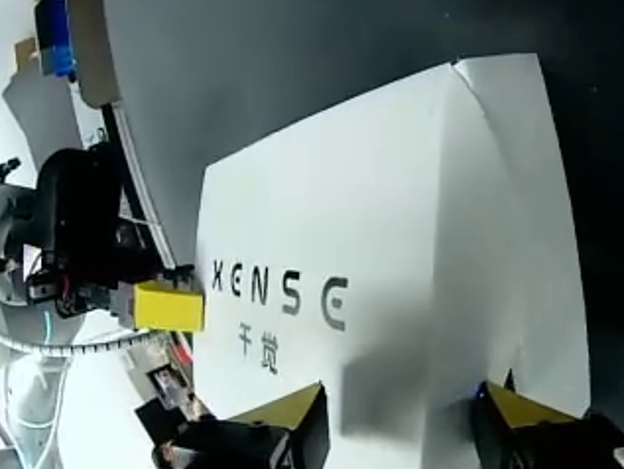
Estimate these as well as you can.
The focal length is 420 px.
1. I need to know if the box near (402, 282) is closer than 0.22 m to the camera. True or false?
True.
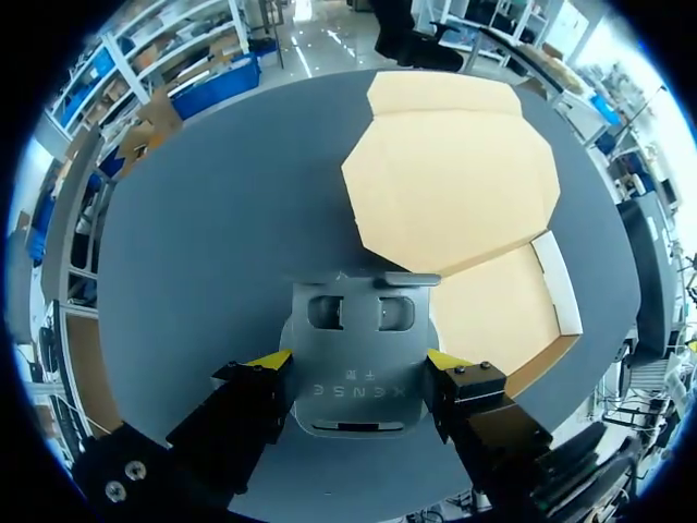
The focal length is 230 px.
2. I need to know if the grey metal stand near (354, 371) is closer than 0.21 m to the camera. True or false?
True.
